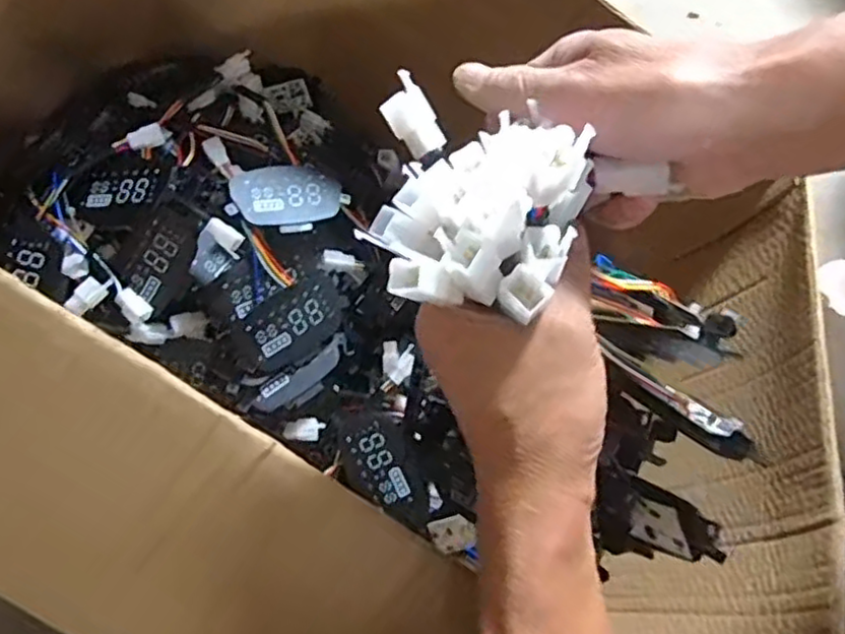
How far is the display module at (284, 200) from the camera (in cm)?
62.7
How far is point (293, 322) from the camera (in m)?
0.617
